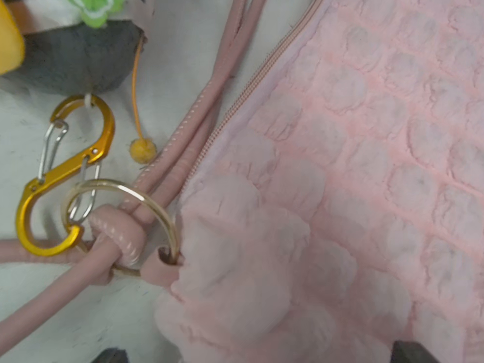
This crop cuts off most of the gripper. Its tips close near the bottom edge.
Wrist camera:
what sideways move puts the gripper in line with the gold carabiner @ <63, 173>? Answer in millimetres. Left 62 mm.
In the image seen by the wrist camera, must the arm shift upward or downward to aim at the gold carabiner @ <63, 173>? Up.
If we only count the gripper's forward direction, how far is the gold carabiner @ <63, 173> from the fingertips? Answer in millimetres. About 38 mm.
